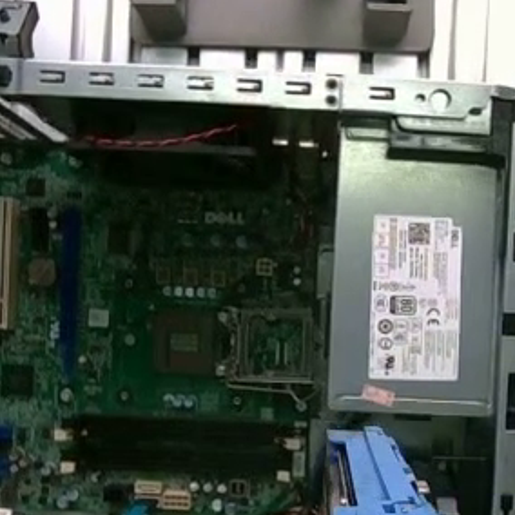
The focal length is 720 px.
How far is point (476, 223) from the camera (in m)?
0.34
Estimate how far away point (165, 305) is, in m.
0.47
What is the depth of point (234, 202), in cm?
47.4
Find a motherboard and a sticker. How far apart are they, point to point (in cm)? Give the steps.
Motherboard: pixel (133, 356), depth: about 47.5 cm
Sticker: pixel (414, 310), depth: about 34.0 cm
Difference across the image: about 17.5 cm
Depth difference = 47.5 - 34.0 = 13.5 cm
Total distance = sqrt(difference across the image^2 + depth difference^2) = sqrt(17.5^2 + 13.5^2) = 22.1 cm
